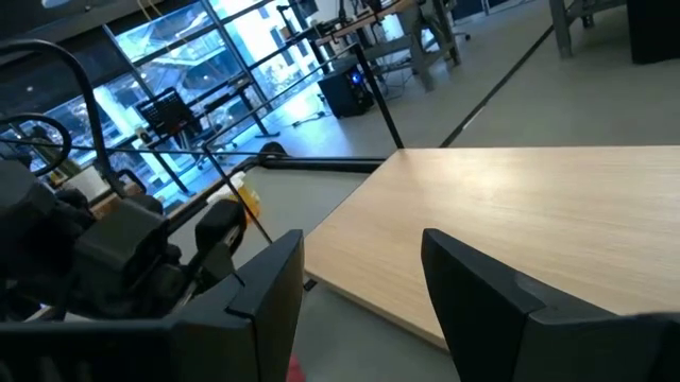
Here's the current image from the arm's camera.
how far left or right do the fingers have to go to be in line with the board at pixel (531, 212)
Answer in inches. Return JSON. Use signs: + is left. Answer: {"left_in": -4.4}
if the hand moves 2 inches straight ahead, does it still fall short of the board at pixel (531, 212)
Return JSON. Answer: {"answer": true}
